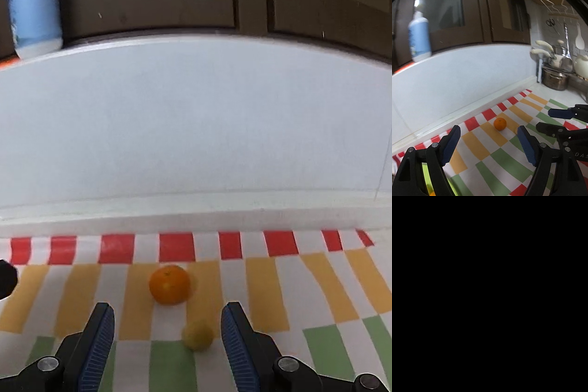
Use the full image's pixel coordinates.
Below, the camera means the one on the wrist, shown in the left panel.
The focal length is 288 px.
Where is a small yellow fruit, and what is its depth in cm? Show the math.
Location: (197, 335)
Endpoints: (182, 342), (213, 330)
Span in the image = sqrt((213 - 182)**2 + (342 - 330)**2) = 33 px
Actual span ~ 2.9 cm
Distance = focal length * actual span / span in the image = 288 * 2.9 / 33 = 25.3 cm
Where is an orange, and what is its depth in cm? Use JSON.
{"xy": [169, 283], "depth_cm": 27.7}
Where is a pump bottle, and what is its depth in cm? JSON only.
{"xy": [34, 5], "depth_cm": 21.8}
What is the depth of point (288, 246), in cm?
34.7
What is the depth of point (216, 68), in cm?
26.6
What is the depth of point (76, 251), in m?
0.359
